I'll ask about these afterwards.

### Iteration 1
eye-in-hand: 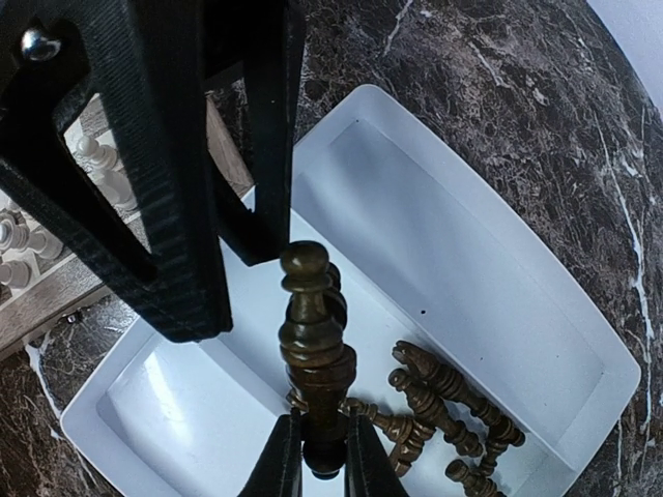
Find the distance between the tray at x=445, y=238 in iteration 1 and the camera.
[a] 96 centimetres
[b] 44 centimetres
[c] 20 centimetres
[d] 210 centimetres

c


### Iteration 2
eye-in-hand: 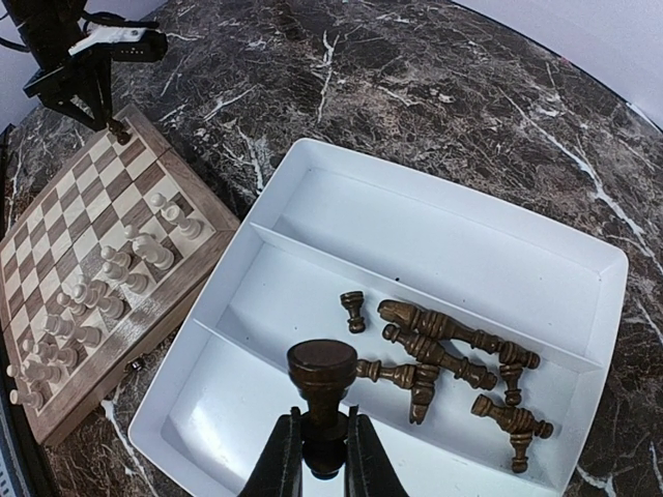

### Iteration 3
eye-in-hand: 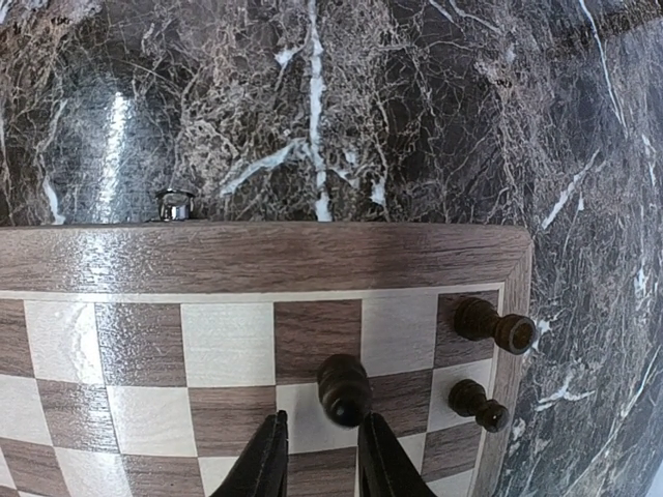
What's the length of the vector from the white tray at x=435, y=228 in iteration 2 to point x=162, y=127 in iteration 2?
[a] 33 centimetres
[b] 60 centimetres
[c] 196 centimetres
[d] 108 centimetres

a


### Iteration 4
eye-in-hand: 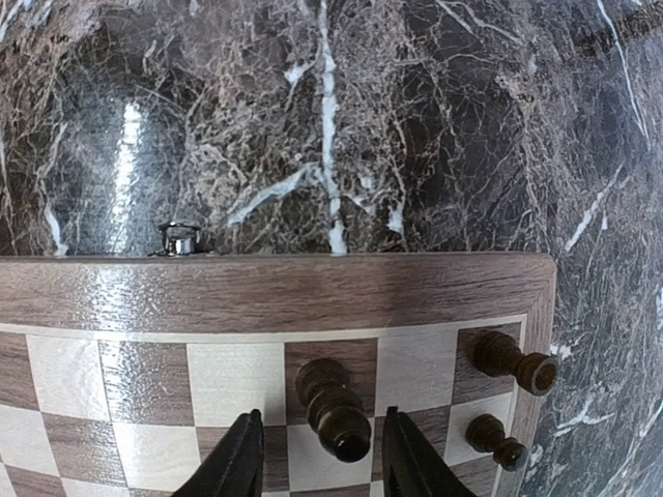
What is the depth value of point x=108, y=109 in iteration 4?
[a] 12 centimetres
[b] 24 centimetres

a

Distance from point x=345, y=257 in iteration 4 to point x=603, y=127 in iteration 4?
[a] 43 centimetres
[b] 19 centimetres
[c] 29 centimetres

b

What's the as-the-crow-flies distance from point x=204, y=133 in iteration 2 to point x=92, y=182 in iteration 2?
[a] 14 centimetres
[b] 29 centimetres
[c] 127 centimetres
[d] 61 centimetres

a

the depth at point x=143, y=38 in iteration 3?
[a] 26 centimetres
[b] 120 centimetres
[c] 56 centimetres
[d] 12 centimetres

d

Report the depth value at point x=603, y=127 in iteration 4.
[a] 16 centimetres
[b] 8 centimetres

a

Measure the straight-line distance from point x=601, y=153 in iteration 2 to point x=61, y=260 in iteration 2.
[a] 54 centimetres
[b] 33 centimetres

a

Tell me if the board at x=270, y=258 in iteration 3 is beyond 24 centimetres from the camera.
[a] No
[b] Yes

a

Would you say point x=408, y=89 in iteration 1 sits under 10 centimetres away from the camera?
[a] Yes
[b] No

b

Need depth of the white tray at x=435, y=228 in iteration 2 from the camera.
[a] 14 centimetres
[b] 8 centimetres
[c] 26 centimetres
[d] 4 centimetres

c

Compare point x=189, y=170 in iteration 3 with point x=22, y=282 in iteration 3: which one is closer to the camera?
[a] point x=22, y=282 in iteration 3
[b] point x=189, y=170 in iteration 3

a

